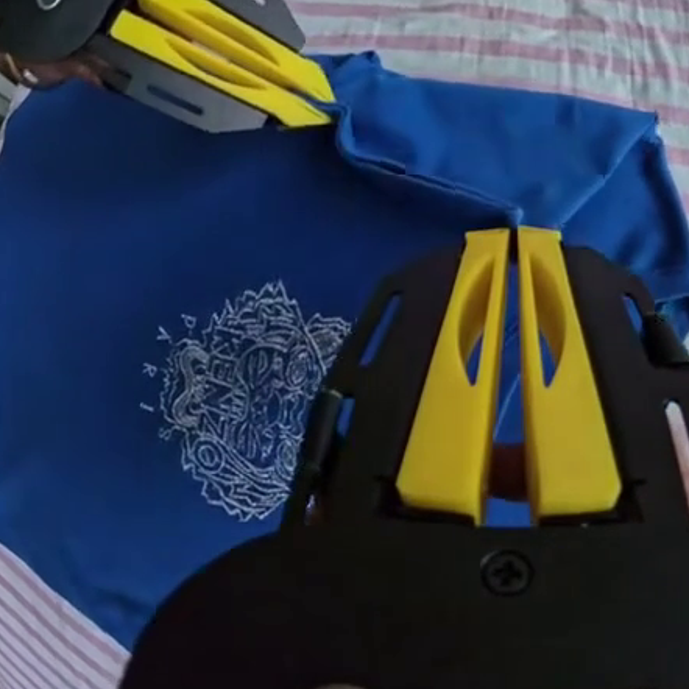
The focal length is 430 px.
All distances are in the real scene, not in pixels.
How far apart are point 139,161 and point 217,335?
20.8cm

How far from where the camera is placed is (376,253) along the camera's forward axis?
1.027 feet

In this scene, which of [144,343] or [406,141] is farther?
[144,343]

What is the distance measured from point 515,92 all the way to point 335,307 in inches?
8.50

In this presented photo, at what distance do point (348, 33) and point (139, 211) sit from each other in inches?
10.37

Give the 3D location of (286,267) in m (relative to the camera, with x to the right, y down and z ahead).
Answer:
(-0.046, -0.056, 0.337)

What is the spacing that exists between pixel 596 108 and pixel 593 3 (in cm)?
14.4

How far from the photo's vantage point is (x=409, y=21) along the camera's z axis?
1.106 feet

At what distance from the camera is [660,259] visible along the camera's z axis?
23.8cm

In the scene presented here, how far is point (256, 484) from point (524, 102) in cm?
35.8

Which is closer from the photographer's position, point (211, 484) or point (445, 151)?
point (445, 151)

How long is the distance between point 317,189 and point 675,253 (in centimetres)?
27.5

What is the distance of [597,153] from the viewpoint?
0.847ft

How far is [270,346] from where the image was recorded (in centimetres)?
33.6

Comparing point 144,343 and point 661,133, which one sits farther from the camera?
point 144,343

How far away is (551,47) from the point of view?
0.289 meters

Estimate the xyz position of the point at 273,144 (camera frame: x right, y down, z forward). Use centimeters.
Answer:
(-6.8, -16.3, 35.2)

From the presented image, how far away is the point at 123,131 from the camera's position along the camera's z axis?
42.8 centimetres

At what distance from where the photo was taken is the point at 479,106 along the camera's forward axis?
290mm

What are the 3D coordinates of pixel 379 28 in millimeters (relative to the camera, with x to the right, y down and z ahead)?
(13, -294, 348)

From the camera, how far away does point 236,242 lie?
0.355 m
